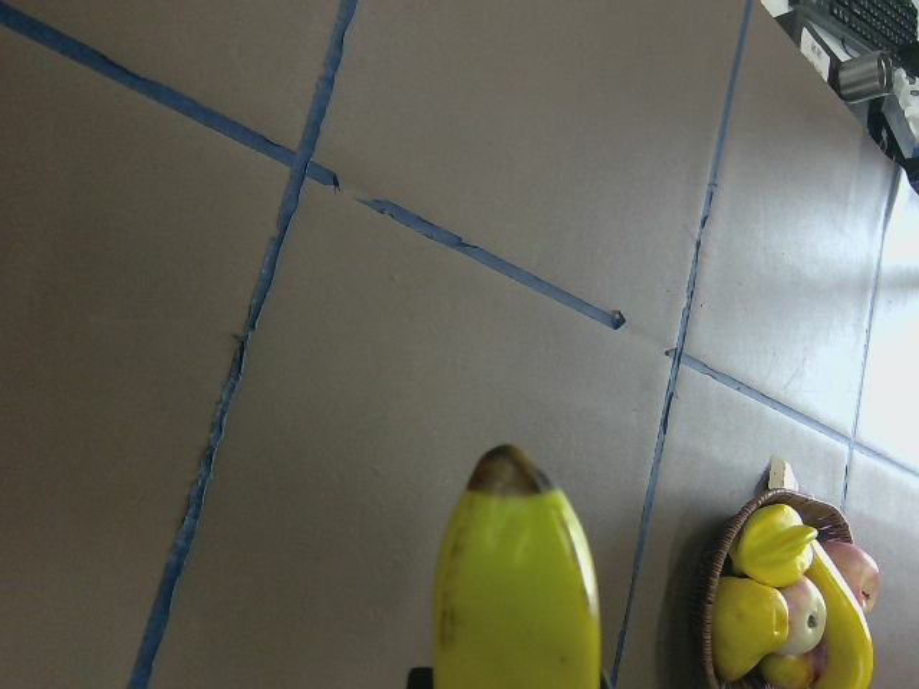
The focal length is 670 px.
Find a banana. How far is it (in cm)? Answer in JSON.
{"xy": [514, 592], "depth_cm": 24.1}
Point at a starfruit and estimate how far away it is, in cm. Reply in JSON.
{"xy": [773, 553], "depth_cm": 61.5}
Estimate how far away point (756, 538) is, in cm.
62.2
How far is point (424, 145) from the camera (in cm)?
44.6
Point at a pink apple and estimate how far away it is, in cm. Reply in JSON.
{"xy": [856, 566], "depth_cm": 69.7}
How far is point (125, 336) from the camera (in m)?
0.336
